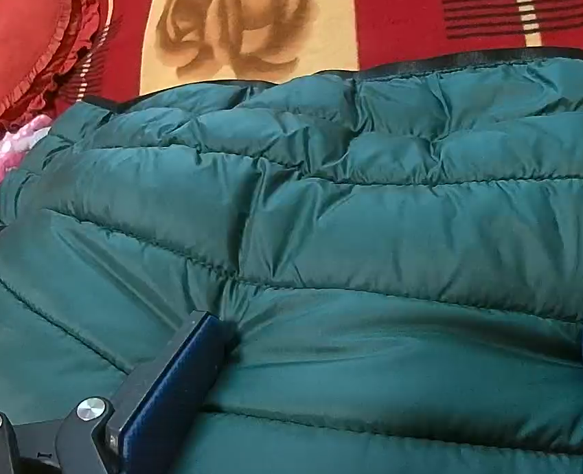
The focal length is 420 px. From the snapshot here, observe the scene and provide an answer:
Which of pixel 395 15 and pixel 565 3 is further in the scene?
pixel 395 15

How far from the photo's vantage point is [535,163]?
11.5 centimetres

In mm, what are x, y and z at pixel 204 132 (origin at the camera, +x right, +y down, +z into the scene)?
(-37, -41, 168)

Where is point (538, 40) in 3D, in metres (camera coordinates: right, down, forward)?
(0.177, -0.145, 0.248)

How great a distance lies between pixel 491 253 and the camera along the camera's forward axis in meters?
0.105

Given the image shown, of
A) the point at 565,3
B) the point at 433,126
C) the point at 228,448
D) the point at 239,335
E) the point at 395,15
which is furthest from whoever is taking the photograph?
the point at 395,15

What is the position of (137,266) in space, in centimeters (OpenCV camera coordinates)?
(-5.5, 1.1, 14.3)

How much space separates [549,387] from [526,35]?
27.3 centimetres

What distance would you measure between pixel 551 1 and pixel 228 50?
0.957 ft

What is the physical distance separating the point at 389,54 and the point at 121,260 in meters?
0.261

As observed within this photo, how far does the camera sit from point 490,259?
105 millimetres

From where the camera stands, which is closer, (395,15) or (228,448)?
(228,448)

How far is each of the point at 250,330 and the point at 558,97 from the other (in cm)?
13.8

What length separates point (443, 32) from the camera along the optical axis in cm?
28.3

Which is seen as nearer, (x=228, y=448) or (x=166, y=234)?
(x=228, y=448)

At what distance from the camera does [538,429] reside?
3.23 inches

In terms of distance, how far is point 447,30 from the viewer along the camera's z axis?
281 mm

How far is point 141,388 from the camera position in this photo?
8.9 cm

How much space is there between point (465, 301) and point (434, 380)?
2.4 centimetres

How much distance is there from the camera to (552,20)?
23.9 cm

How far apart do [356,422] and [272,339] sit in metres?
0.035

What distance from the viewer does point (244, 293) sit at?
0.129m

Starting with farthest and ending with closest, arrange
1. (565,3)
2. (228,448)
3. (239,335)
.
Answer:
(565,3)
(239,335)
(228,448)
